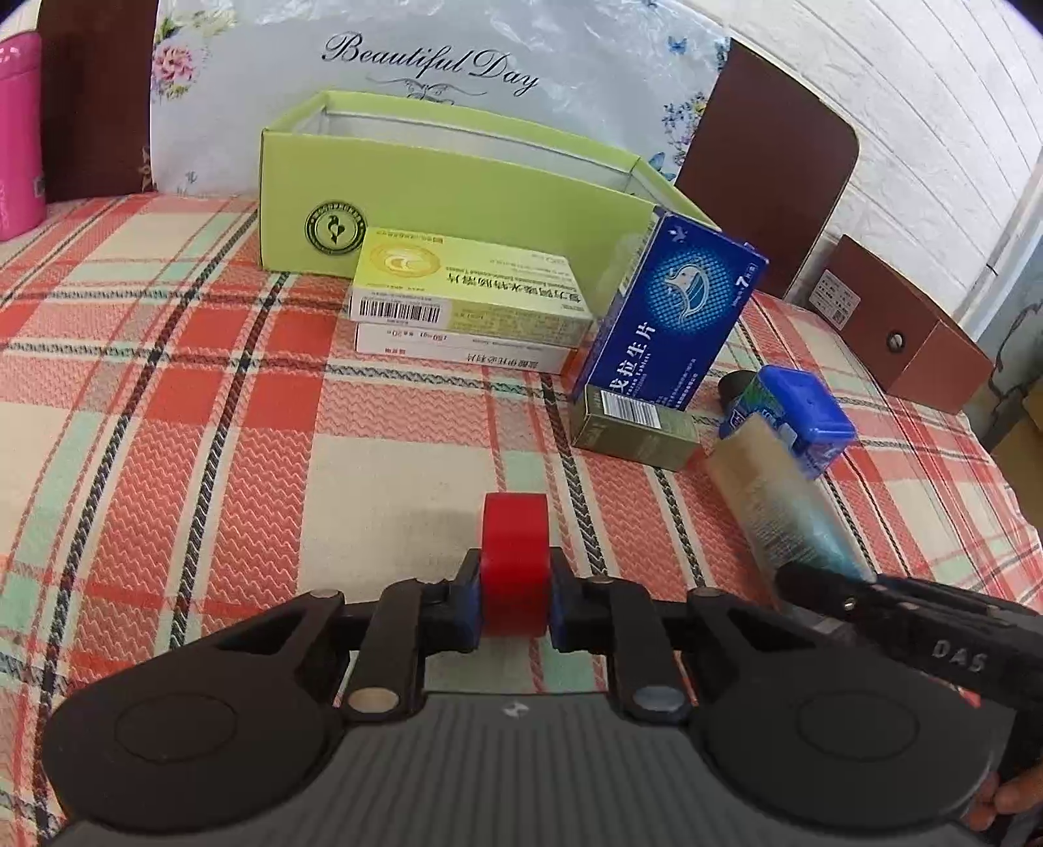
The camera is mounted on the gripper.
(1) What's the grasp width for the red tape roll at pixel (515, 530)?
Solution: 1.8 centimetres
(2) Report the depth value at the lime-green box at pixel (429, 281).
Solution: 22.0 centimetres
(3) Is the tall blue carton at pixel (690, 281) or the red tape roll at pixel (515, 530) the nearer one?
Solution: The red tape roll
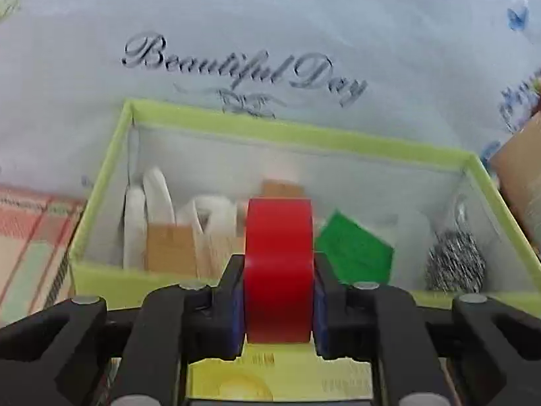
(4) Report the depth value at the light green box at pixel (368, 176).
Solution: 38.5 centimetres
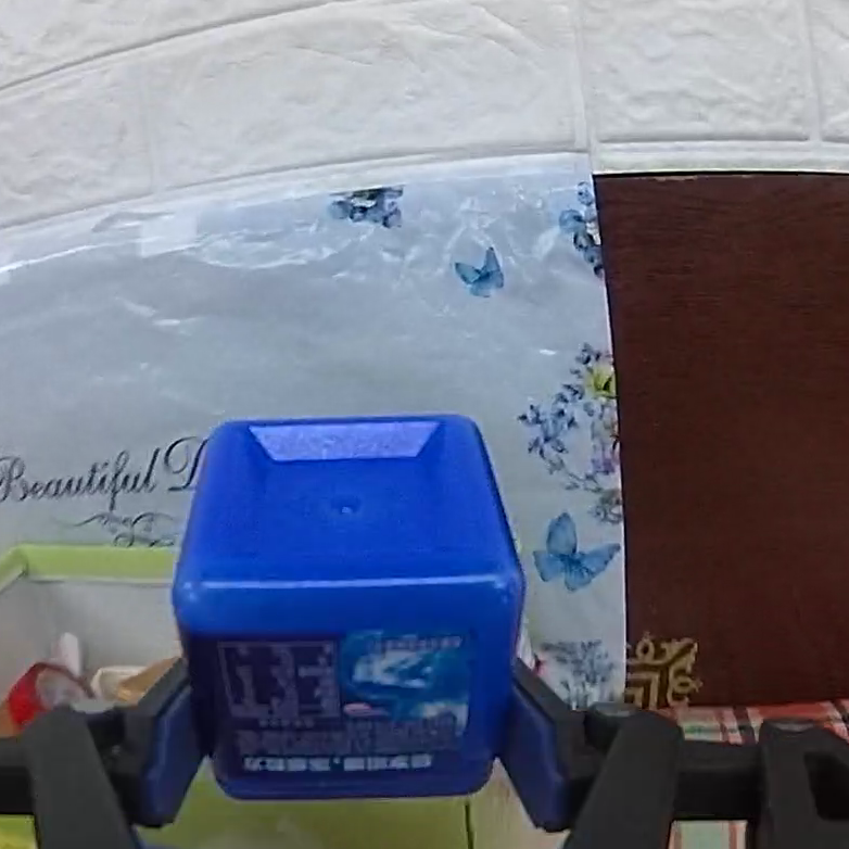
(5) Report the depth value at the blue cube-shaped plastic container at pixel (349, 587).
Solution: 10.6 centimetres
